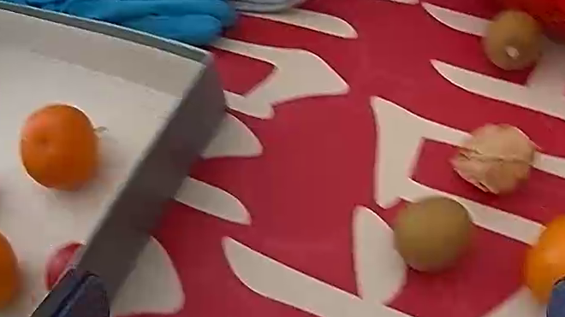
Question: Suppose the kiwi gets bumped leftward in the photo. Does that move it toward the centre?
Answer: yes

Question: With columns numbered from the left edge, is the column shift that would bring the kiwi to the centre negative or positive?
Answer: negative

